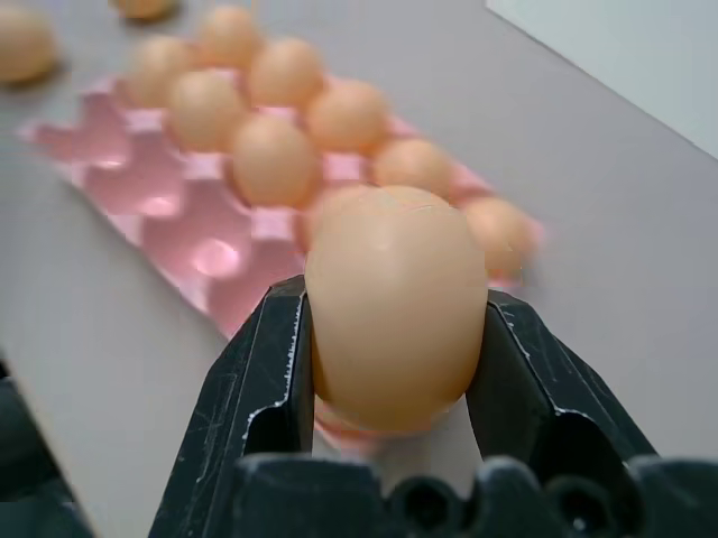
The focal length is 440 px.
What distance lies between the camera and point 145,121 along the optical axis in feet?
0.723

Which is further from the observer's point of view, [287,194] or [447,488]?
[287,194]

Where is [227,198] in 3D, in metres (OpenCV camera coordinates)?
(-0.057, -0.031, 0.200)

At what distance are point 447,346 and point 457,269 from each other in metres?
0.014

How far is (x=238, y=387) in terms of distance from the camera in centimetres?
6.3

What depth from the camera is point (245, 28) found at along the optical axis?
0.848 ft

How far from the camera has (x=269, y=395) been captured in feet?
0.199

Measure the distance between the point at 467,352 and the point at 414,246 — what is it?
0.070 ft

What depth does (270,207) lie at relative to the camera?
0.663ft

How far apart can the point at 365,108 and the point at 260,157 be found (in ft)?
0.205

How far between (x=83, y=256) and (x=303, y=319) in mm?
188

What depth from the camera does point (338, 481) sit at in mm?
54

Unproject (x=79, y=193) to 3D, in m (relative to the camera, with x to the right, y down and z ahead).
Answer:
(-0.147, -0.040, 0.235)

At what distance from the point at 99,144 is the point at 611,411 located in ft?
0.852

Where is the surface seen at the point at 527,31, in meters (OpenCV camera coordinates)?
(0.134, -0.182, 0.337)

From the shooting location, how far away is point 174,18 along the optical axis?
1.056 ft

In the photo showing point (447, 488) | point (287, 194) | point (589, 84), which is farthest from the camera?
point (589, 84)

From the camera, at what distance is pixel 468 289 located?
0.263 ft

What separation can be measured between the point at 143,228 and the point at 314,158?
8.3 cm

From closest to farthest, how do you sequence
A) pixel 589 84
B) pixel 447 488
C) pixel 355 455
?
1. pixel 447 488
2. pixel 355 455
3. pixel 589 84

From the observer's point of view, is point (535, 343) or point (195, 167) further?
point (195, 167)

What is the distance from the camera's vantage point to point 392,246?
80 millimetres

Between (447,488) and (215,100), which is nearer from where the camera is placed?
(447,488)
